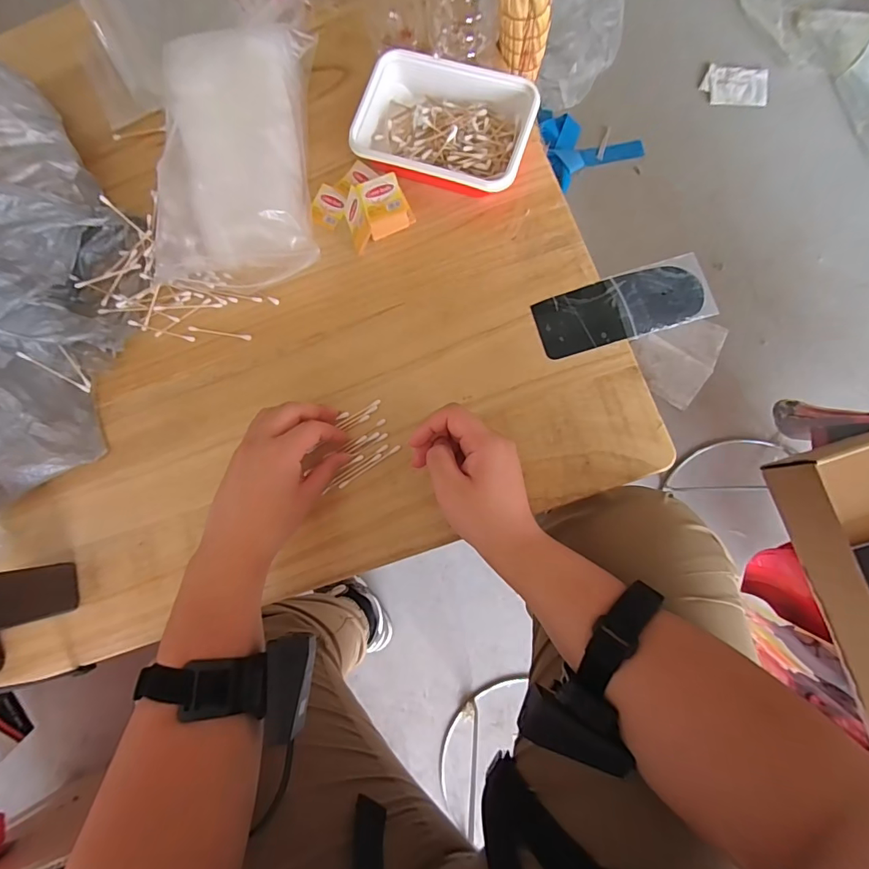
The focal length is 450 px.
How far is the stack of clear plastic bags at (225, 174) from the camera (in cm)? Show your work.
Edges: (237, 27), (235, 291)
Real size ≈ 27.2 cm
Size in pixels = √((237 − 235)² + (291 − 27)²) = 264 px
Distance from the camera = focal length × real size / size in pixels = 450 × 27.2 / 264 = 46.4 cm
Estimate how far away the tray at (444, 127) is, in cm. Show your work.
Edges: (360, 100), (527, 144)
Real size ≈ 17.4 cm
Size in pixels = √((527 − 360)² + (144 − 100)²) = 173 px
Distance from the camera = focal length × real size / size in pixels = 450 × 17.4 / 173 = 45.3 cm
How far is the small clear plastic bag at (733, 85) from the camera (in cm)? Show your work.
Edges: (699, 84), (768, 92)
Real size ≈ 15.6 cm
Size in pixels = √((768 − 699)² + (92 − 84)²) = 69 px
Distance from the camera = focal length × real size / size in pixels = 450 × 15.6 / 69 = 101.7 cm
